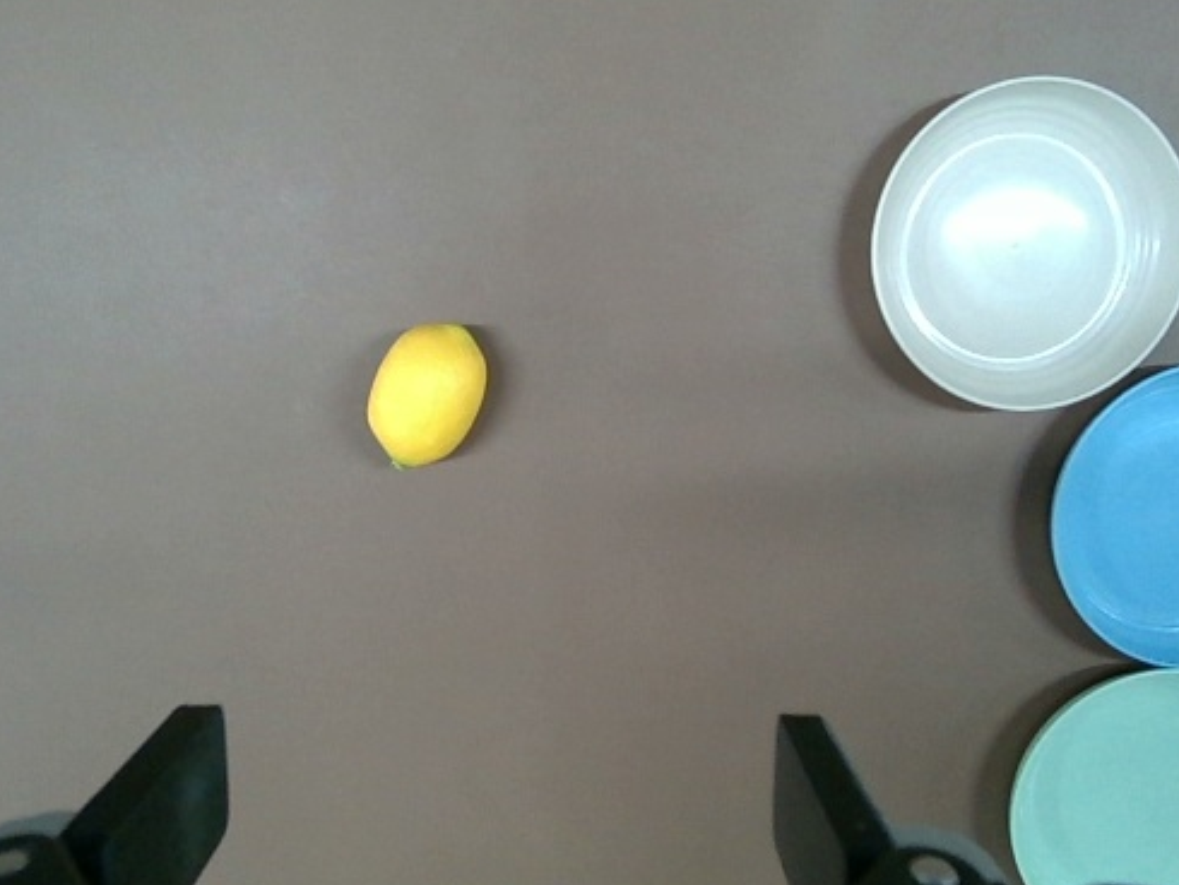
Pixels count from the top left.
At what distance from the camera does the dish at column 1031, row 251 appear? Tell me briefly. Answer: Estimated at 572 millimeters.
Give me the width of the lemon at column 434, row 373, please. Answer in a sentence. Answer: I'd estimate 63 millimeters.
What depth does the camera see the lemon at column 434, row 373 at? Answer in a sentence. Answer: The depth is 525 millimeters.
